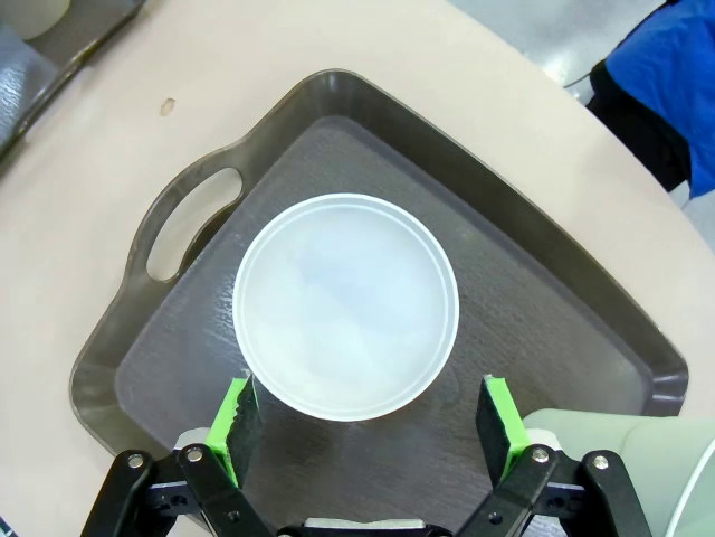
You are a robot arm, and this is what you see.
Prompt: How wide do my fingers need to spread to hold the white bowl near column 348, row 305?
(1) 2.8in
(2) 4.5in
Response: (2)

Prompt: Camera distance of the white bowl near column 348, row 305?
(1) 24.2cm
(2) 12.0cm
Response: (1)

